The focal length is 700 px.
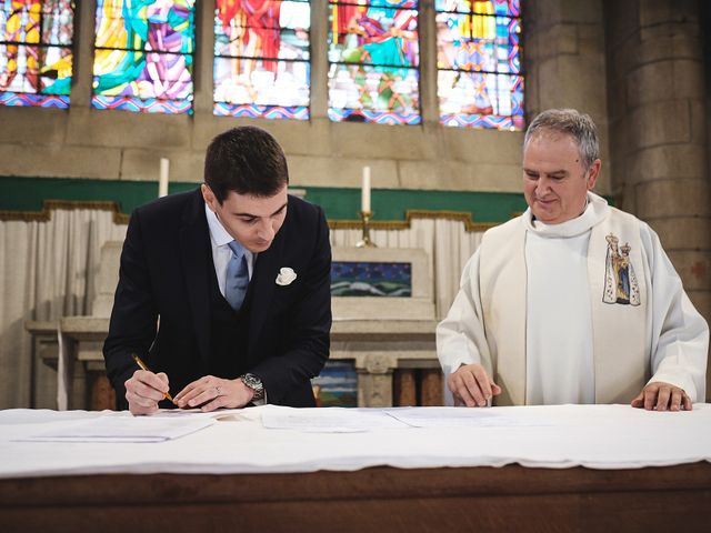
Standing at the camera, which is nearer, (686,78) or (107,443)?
(107,443)

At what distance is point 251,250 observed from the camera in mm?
2230

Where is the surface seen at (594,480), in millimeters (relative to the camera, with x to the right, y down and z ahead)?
(393, 351, 1154)

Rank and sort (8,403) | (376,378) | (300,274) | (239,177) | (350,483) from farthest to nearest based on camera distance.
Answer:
1. (8,403)
2. (376,378)
3. (300,274)
4. (239,177)
5. (350,483)

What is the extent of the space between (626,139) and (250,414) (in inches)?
314

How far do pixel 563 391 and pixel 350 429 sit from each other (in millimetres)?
1544

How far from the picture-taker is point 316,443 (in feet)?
4.26

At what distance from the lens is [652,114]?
26.9 ft

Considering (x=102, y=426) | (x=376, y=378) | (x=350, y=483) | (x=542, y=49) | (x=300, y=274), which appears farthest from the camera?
(x=542, y=49)

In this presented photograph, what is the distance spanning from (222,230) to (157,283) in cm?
28

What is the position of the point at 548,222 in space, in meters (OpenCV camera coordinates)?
(0.82, -0.19, 3.00)

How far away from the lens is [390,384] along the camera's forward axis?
5078mm

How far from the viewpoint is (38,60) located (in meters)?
8.55

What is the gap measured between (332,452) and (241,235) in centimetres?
109

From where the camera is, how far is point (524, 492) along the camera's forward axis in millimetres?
1138

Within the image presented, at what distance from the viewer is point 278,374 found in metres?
2.21

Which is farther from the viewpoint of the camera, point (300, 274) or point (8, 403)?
point (8, 403)

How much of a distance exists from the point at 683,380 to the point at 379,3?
7.95 metres

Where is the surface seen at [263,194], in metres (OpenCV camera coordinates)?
(-0.27, -0.21, 2.06)

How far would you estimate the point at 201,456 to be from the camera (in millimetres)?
1144

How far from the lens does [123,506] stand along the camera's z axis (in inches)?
41.5

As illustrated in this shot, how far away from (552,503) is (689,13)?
8.66 meters
